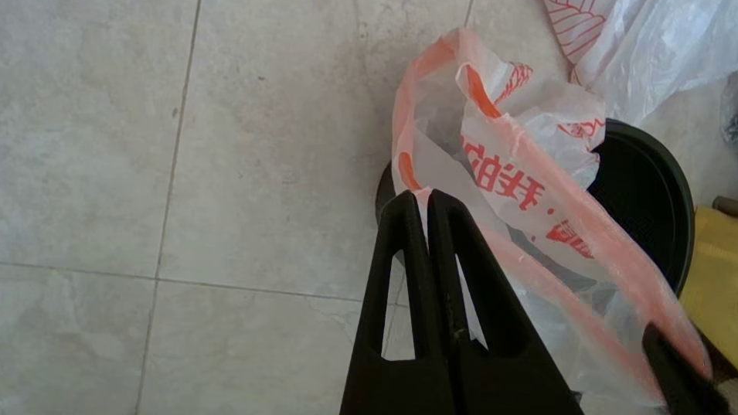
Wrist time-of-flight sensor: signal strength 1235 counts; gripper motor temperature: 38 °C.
How far from the camera would you say the surface at (224, 116) is, in meters?
Answer:
0.578 m.
is the camera less than 1 m away from the point seen at (651, 14)
True or false?
Answer:
True.
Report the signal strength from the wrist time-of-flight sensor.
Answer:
The signal strength is 1235 counts.
Give the depth of the surface at (660, 175) relative to the camera. (Unit: meters)
Answer:
0.437 m.
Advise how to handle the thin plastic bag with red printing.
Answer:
Grip it by its rim and pull slowly so the thin plastic doesn't tear.
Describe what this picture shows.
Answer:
A black gripper is at the rim of a translucent plastic bag with red printing, next to a round black container on a pale tiled floor.
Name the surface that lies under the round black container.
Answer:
A tiled floor
Checking: how far is the surface at (312, 0) from my camera right now, in meters?
Answer:
0.584 m.
